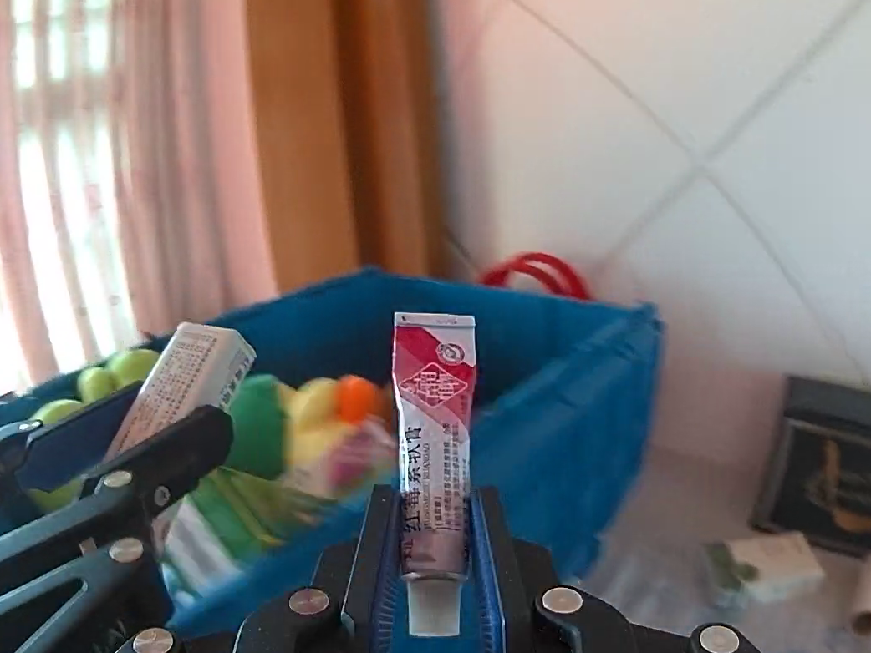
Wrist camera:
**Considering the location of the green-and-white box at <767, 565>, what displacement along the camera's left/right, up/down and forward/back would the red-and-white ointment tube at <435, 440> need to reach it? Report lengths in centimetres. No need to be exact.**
35 cm right, 19 cm down and 31 cm forward

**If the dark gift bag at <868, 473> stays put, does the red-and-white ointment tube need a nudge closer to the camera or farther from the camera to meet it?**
farther

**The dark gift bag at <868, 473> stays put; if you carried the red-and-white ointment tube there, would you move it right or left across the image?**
right

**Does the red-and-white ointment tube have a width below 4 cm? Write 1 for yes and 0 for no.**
1

